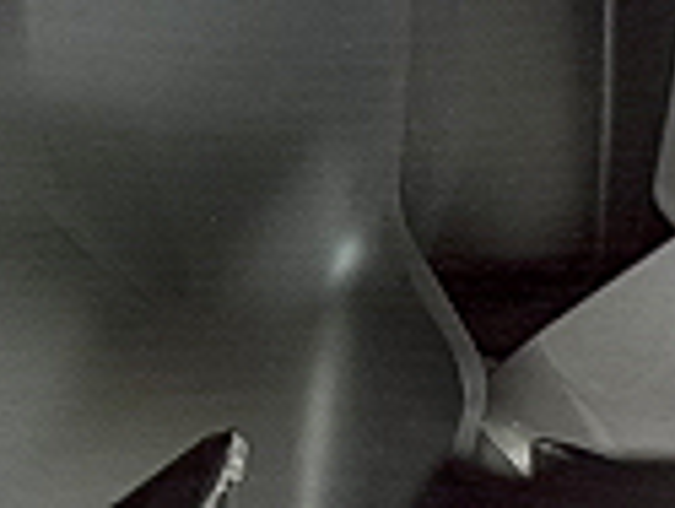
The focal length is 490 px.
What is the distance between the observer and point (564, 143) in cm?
29.2

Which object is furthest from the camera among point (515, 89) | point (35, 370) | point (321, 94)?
point (515, 89)

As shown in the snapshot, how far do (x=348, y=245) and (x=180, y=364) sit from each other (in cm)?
7.2

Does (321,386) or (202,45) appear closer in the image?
(202,45)

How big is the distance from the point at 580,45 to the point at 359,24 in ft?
0.584

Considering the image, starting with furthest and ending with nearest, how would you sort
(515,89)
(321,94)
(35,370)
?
(515,89)
(321,94)
(35,370)

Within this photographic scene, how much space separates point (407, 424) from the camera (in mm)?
172

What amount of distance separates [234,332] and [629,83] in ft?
0.903

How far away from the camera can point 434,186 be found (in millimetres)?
241

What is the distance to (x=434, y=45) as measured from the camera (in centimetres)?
23.2

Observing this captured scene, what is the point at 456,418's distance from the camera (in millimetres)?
161

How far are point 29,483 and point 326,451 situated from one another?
0.335 ft

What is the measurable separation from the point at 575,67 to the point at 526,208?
3.34 inches

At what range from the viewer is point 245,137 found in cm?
15.3

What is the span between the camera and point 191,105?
0.466 ft

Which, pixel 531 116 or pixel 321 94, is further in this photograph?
pixel 531 116

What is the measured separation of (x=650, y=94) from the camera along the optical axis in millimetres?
294

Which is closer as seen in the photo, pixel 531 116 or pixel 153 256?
pixel 153 256

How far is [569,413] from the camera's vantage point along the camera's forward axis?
0.165m

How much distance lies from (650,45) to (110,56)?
0.295m

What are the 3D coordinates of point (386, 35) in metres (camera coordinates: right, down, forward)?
(0.017, -0.079, 0.179)

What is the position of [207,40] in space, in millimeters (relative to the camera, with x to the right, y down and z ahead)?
(-39, -64, 143)

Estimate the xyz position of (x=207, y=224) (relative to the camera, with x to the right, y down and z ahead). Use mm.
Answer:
(-41, -9, 149)
